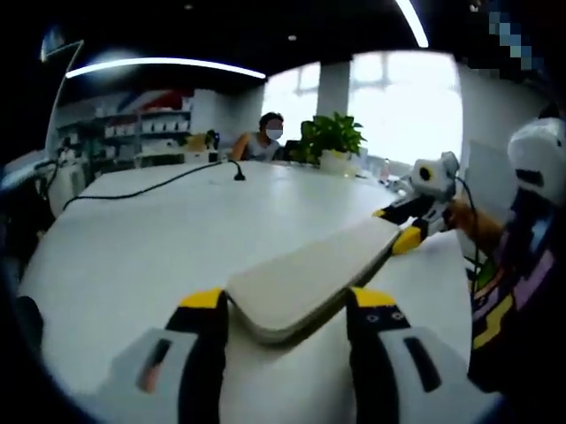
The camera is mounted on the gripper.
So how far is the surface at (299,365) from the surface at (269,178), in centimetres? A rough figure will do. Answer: ~59 cm.
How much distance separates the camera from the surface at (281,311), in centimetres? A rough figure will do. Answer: ~9 cm.
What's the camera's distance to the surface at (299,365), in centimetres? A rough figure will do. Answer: ~8 cm.
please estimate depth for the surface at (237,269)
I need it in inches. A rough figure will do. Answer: ~6 in.
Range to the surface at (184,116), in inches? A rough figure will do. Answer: ~149 in.
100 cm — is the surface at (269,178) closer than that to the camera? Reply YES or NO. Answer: YES.
